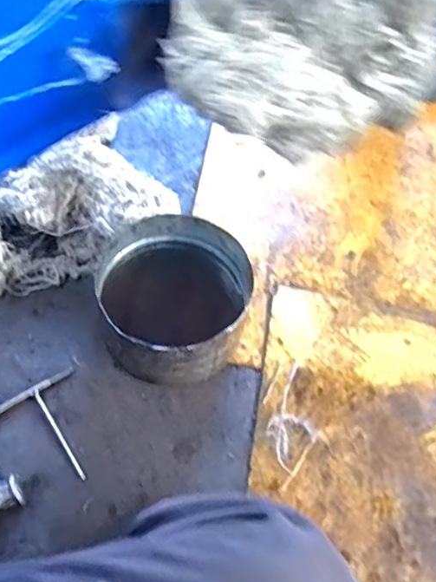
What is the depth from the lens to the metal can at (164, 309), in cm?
91.7
